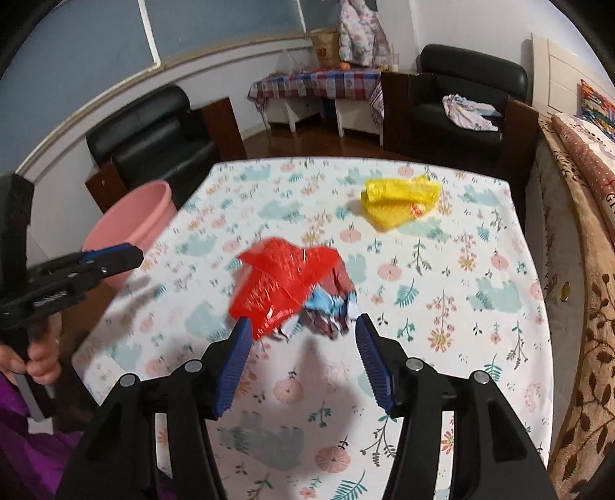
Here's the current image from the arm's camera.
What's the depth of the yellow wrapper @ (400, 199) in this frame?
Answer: 244 mm
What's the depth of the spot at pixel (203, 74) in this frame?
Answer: 1366 mm
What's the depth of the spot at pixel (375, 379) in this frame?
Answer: 80 mm
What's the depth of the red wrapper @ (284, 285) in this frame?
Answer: 157 mm
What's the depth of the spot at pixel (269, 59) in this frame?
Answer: 1663 mm
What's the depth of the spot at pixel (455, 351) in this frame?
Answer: 150 mm
